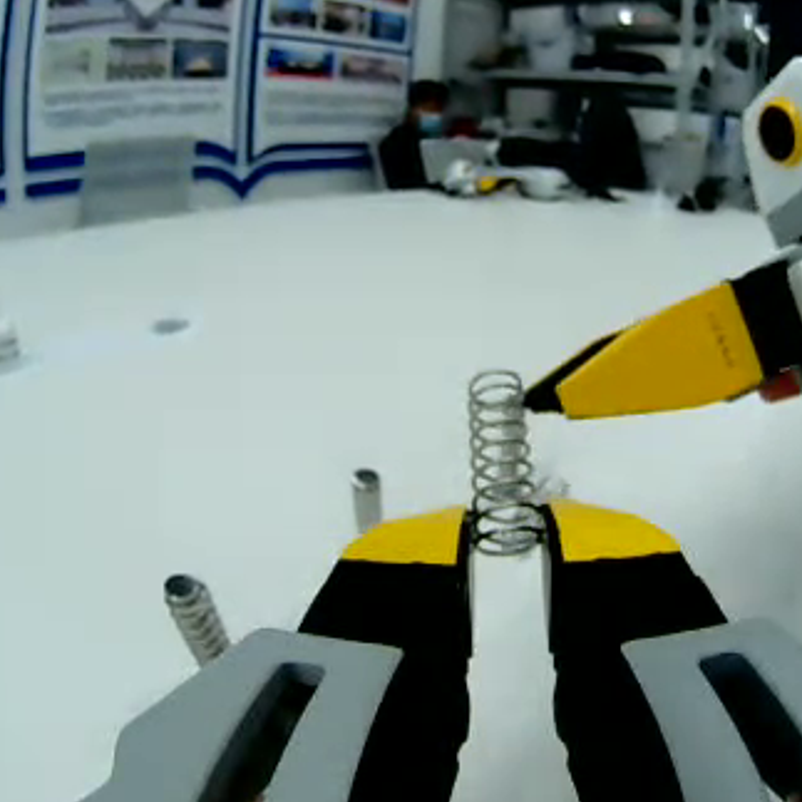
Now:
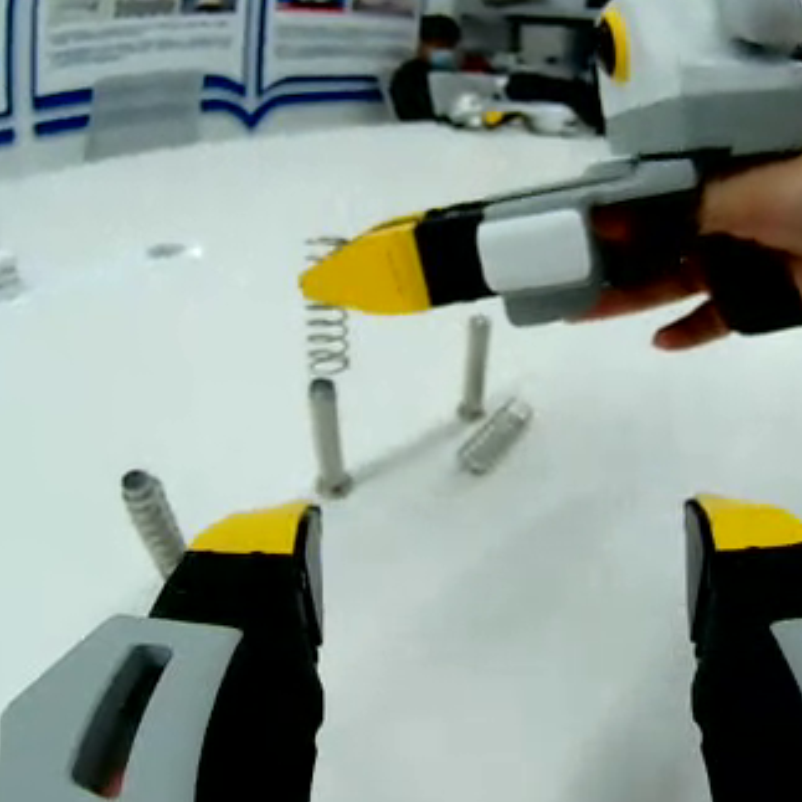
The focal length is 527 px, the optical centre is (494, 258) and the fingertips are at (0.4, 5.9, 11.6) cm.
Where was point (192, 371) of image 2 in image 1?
[213, 456]
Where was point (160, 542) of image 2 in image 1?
[206, 645]
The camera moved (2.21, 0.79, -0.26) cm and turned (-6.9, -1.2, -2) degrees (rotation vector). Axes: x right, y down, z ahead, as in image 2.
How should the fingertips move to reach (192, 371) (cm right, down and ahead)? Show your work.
Match in image 1: (213, 456)
Lens distortion: significant, but it mostly cancels in the depth
With the camera's turn undone = (213, 456) rotated by (6.9, 1.2, 2) degrees = (231, 376)
Shift in x = 231 − 192 = 39 px
Pixels from centre = 231 − 494 = -263 px
Depth = (focal length × move right − pixels from centre × move ahead) ÷ shift = (527 × 2.21 − (-263) × (-0.26)) ÷ 39 = (1164.67 − 68.38) ÷ 39 = 1096.29 ÷ 39 = 28.1 cm
Right of the camera ≈ -18.5 cm
Down from the camera ≈ 6.9 cm
Offset = (right, down, depth) − fingertips = (-18.5, 6.9, 28.1) − (0.4, 5.9, 11.6) = (-18.9, 1.0, 16.5) cm
Is that point where the fingertips would close? no
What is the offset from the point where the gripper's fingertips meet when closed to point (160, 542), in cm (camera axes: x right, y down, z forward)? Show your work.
Match in image 1: (206, 645)
Lens distortion: too large to triangulate
Estimated depth ≈ 13.8 cm
Right of the camera ≈ -11.8 cm
Down from the camera ≈ 10.0 cm
Offset = (right, down, depth) − fingertips = (-11.8, 10.0, 13.8) − (0.4, 5.9, 11.6) = (-12.2, 4.1, 2.2) cm
Is that point where the fingertips would close? no
